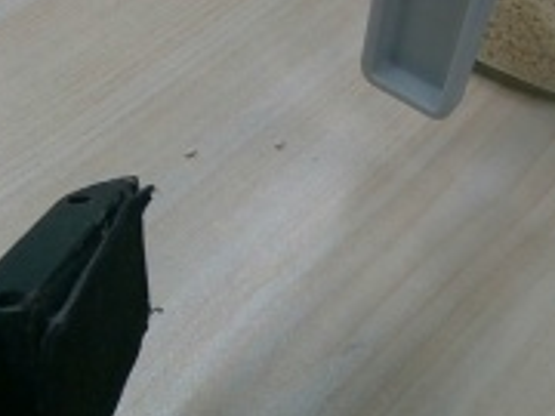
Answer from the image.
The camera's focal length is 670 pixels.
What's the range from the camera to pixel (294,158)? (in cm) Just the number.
15.8
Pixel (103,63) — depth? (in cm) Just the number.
17.5
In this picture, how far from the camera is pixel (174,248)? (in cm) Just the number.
14.7
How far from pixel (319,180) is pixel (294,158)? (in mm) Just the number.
8
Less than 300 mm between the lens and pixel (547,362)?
yes
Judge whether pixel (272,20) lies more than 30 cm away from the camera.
no
